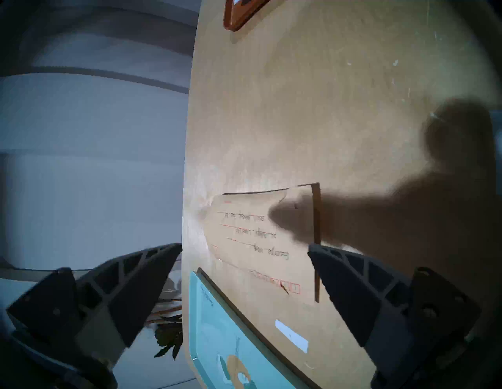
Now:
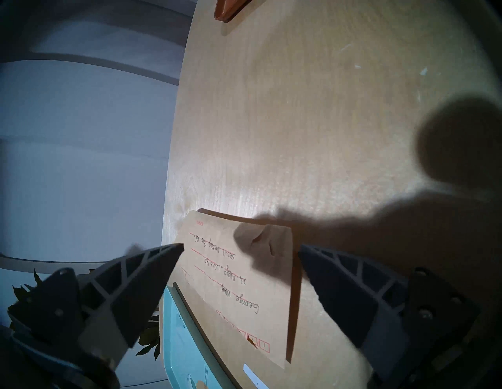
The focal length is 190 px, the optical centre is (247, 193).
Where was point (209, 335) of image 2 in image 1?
[239, 305]
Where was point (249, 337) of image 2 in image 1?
[281, 283]
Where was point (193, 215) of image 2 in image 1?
[220, 198]
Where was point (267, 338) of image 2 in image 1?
[298, 280]
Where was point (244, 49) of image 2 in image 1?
[255, 54]
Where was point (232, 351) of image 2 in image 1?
[263, 311]
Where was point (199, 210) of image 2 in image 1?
[224, 194]
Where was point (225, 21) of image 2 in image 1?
[233, 30]
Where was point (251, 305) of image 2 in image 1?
[282, 254]
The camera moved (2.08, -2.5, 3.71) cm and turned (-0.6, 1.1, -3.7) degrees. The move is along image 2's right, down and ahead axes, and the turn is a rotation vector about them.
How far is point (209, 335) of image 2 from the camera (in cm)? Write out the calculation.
In image 1: (239, 305)
Lens distortion: too large to triangulate
Depth ≈ 21.5 cm
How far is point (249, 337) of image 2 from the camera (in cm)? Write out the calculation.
In image 1: (281, 283)
Lens distortion: too large to triangulate
Depth ≈ 13.0 cm
